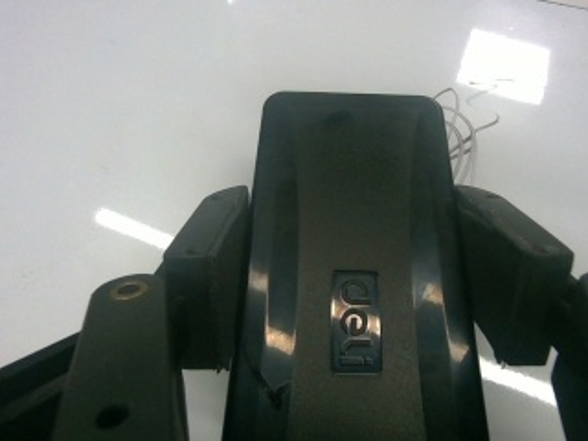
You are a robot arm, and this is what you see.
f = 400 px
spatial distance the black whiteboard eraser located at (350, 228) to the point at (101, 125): 11.0 cm.
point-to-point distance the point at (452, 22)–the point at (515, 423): 15.3 cm.
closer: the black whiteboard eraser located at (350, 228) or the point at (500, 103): The black whiteboard eraser located at (350, 228).
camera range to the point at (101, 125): 15.0 cm.
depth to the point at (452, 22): 16.6 cm.
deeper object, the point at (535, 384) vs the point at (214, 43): The point at (214, 43).
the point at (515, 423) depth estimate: 9.8 cm.
